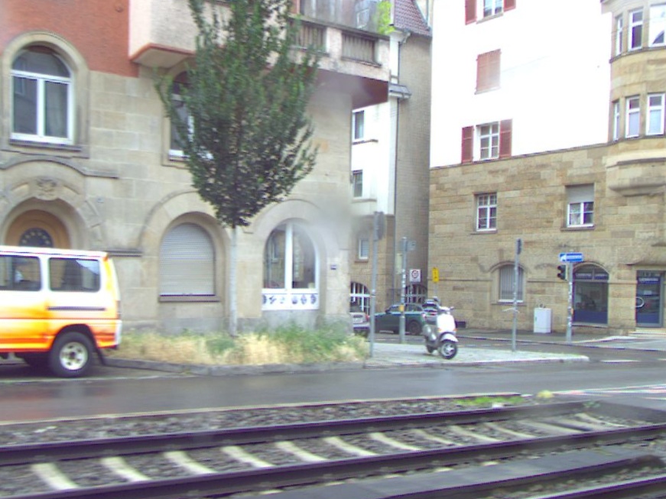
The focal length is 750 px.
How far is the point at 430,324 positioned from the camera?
59.2 ft

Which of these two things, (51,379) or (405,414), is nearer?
(405,414)

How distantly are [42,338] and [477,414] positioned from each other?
628 cm

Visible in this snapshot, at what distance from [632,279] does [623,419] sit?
29657 mm

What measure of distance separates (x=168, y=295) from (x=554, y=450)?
12132 millimetres

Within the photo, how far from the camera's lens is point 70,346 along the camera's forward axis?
11204mm

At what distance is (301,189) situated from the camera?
20293 millimetres

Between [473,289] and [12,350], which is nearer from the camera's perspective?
[12,350]

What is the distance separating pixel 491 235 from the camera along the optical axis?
3774 centimetres

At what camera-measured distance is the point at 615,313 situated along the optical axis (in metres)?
33.2

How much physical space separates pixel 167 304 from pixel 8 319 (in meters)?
7.43

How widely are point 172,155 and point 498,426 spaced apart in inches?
423

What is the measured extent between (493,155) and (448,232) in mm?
4270

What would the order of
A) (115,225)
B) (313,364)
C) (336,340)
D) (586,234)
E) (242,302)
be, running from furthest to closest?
(586,234)
(242,302)
(115,225)
(336,340)
(313,364)

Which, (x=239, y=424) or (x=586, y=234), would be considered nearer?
(x=239, y=424)

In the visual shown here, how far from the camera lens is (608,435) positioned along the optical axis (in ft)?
30.1

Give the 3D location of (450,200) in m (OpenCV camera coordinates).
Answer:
(5.61, -2.30, 39.52)

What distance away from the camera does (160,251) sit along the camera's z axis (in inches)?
706

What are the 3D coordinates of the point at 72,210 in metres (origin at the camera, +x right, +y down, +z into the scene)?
(-5.76, -0.86, 16.07)

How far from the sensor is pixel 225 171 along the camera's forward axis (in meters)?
14.0

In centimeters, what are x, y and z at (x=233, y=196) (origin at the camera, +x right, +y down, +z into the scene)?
(-193, -99, 1447)

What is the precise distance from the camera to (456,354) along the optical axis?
16.9 meters

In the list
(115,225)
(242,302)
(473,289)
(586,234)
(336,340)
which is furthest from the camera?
(473,289)
